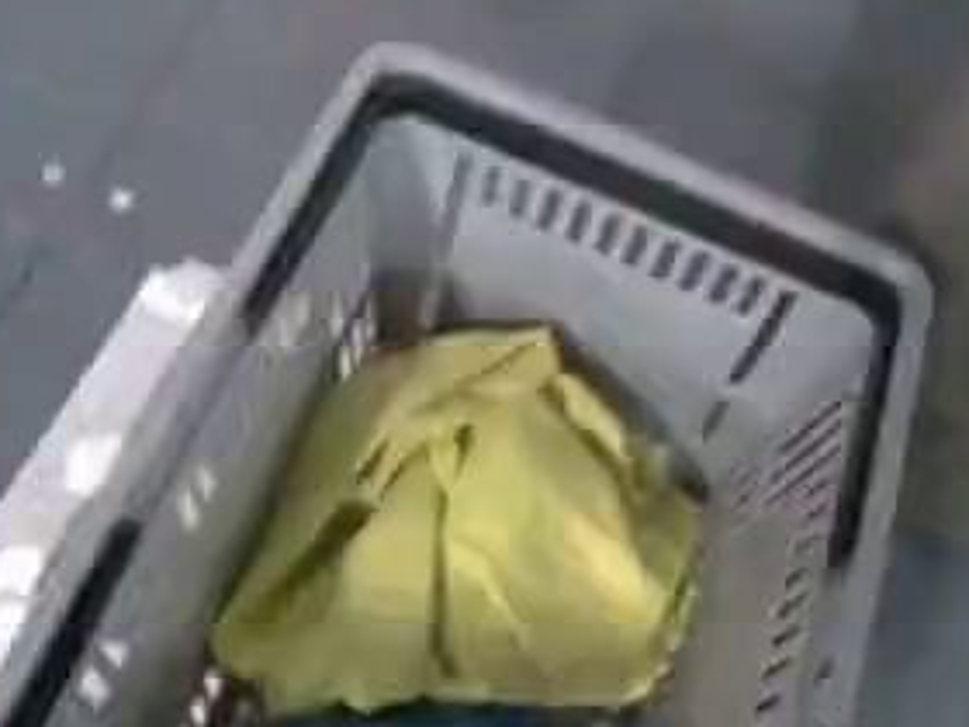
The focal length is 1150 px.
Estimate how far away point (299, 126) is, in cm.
77.0
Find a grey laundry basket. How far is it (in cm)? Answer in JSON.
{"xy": [468, 209], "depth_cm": 62.9}
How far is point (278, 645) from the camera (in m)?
0.54
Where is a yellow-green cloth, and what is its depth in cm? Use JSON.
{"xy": [475, 548], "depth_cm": 56.1}
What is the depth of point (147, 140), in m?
0.74
